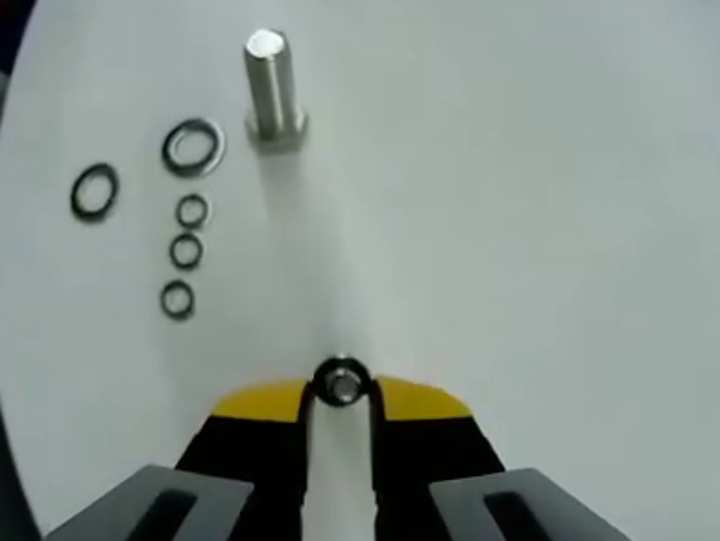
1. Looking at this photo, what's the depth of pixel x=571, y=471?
Roughly 17 cm from the viewpoint.
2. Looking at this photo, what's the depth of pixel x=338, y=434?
Roughly 17 cm from the viewpoint.
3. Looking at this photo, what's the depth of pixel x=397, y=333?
Roughly 18 cm from the viewpoint.
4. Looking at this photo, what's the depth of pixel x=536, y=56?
Roughly 23 cm from the viewpoint.
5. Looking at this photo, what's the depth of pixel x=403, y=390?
Roughly 10 cm from the viewpoint.
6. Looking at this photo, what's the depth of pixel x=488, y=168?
Roughly 20 cm from the viewpoint.
